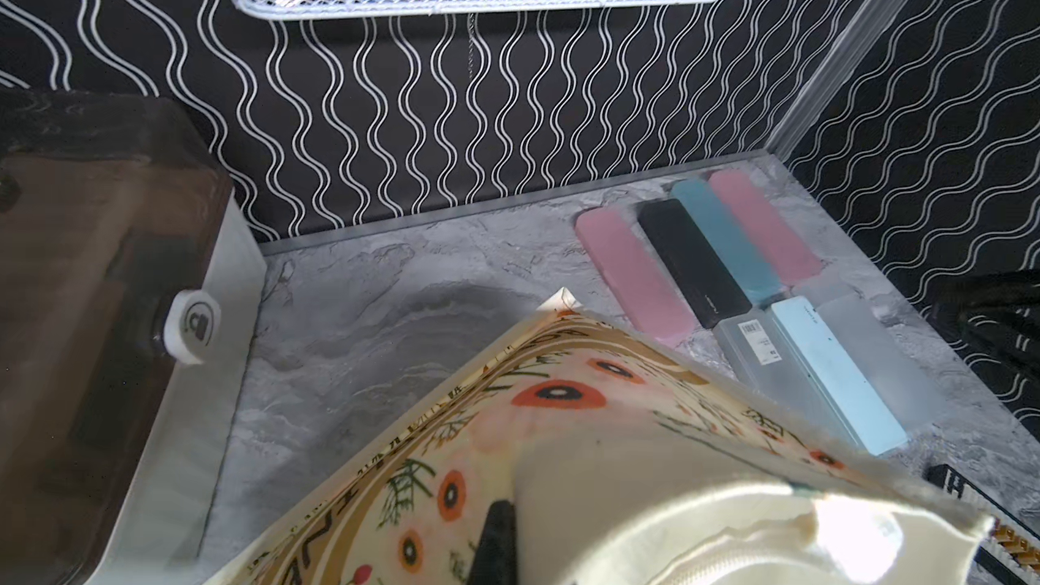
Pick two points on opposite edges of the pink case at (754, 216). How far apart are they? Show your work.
Real span ≈ 21.3 cm
Edge pixels: (716, 172), (806, 277)
Span in the image = √((806 − 716)² + (277 − 172)²) = 138 px
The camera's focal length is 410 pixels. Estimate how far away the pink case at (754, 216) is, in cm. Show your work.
Depth = focal length × real span / span in the image = 410 × 21.3 / 138 = 63.3 cm
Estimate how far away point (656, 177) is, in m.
0.696
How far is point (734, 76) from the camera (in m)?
0.641
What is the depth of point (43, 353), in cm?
22.8
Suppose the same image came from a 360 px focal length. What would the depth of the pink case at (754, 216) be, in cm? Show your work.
Depth = focal length × real span / span in the image = 360 × 21.3 / 138 = 55.6 cm
